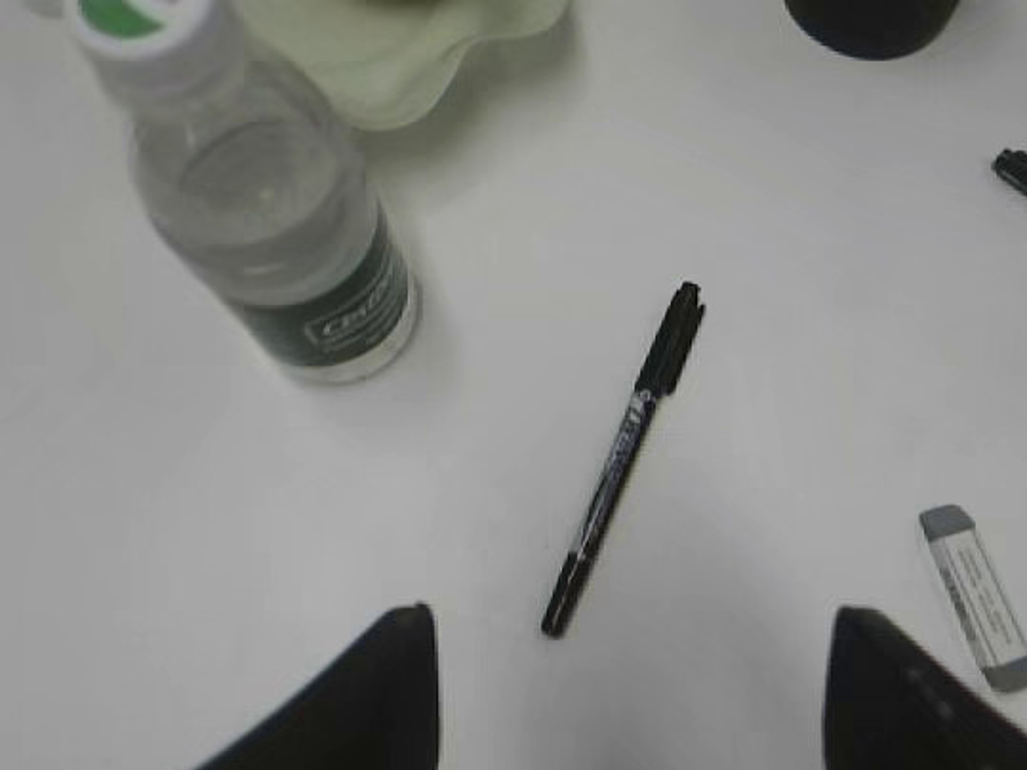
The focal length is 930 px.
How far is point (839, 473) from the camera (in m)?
0.351
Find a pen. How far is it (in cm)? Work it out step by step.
Position in the image: (625, 458)
Endpoints: (547, 636), (698, 286)
Size in pixels = √((698 − 547)² + (636 − 286)²) = 381 px
Physical size ≈ 14.3 cm
Distance from the camera = focal length × physical size ÷ size in pixels = 930 × 14.3 ÷ 381 = 34.9 cm
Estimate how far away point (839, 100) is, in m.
0.397
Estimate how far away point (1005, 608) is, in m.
0.330
